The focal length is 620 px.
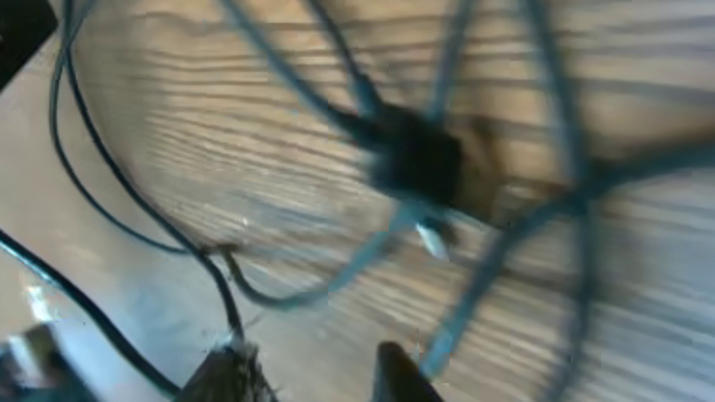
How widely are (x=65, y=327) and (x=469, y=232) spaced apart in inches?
28.16

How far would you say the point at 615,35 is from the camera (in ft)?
0.310

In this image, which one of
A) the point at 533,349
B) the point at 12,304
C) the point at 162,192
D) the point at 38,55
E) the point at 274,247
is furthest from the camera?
the point at 12,304

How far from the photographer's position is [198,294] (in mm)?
298

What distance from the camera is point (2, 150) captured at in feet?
1.908

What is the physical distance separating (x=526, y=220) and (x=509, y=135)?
0.018 metres

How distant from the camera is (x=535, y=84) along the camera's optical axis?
0.356 ft

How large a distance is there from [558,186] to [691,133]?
0.086 feet

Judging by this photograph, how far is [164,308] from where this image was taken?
1.159ft

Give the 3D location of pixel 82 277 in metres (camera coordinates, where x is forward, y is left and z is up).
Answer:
(0.516, 0.233, -0.065)

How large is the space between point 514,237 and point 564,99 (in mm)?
34

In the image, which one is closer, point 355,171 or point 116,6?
point 355,171

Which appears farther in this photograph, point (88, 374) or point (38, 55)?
point (88, 374)

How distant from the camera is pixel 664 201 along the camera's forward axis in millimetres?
101

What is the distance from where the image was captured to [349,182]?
164mm

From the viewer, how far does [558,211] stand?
0.117m

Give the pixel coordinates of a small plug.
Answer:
[421, 164]

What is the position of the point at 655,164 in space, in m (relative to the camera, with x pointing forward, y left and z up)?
(0.099, -0.047, 0.006)
